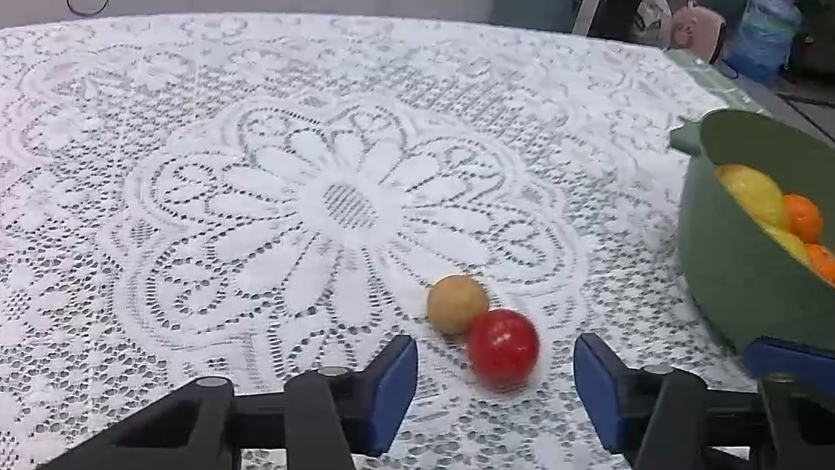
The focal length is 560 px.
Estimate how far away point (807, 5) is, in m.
2.26
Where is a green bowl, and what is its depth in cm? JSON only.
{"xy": [747, 283], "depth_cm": 23.7}
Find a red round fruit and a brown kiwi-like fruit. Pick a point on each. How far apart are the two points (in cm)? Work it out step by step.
Red round fruit: at (505, 348), depth ≈ 21.7 cm
Brown kiwi-like fruit: at (456, 305), depth ≈ 22.9 cm
Gap in the image plane ≈ 2.5 cm
Depth gap = 22.9 − 21.7 = 1.2 cm
Total distance = √(gap in the image plane² + depth gap²) = √(2.5² + 1.2²) = 2.8 cm
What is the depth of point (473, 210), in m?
0.32
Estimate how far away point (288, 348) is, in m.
0.21
